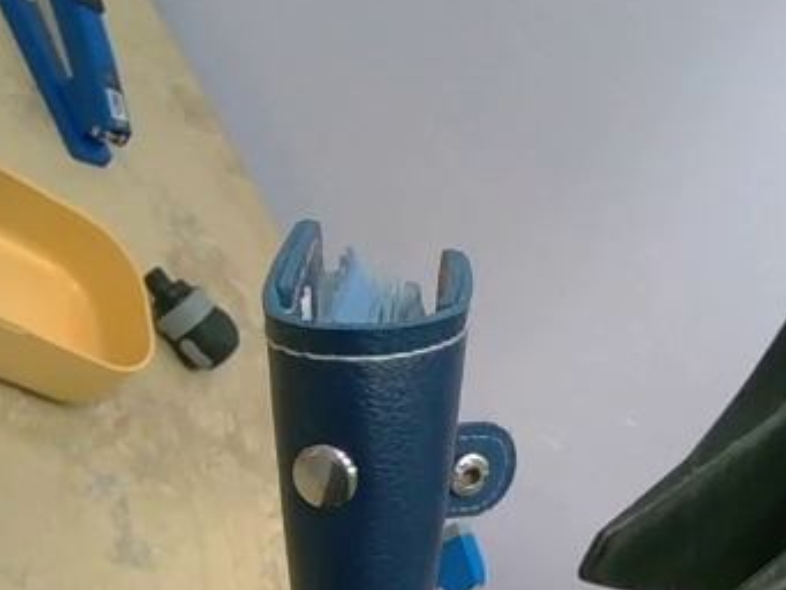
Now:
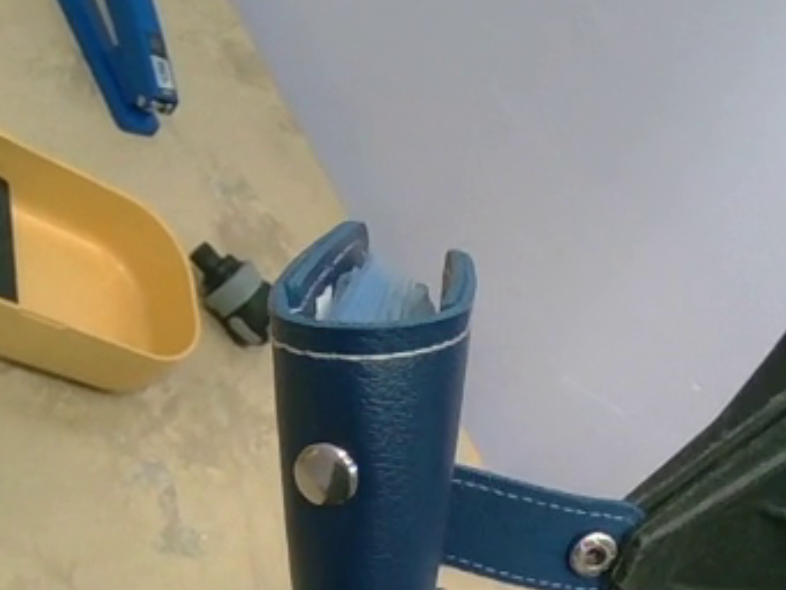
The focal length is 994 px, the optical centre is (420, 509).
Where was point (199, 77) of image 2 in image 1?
[149, 116]
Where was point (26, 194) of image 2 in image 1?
out of view
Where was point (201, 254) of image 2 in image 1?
[153, 278]
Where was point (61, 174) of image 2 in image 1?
[20, 188]
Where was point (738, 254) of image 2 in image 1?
[669, 293]
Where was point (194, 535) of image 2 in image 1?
[146, 548]
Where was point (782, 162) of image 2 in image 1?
[708, 207]
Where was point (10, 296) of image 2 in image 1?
out of view
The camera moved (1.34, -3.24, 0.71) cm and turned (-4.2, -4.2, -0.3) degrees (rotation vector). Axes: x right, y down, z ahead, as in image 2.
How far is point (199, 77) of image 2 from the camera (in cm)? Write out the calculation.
In image 1: (149, 116)
Lens distortion: small
With the camera's turn undone = (149, 116) rotated by (4.2, 4.2, 0.3) degrees = (221, 36)
Disparity in y = 36 - 77 = -41 px
Pixels from centre = 36 - 509 = -473 px
Depth = (focal length × move down - pixels from centre × move ahead) / disparity = (994 × (-3.24) - (-473) × 0.71) / (-41) = (-3220.56 - (-335.83)) / (-41) = -2884.73 / (-41) = 70.4 cm
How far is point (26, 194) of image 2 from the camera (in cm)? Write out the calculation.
In image 1: out of view, so can't triangulate
Depth by eye ≈ 49.4 cm
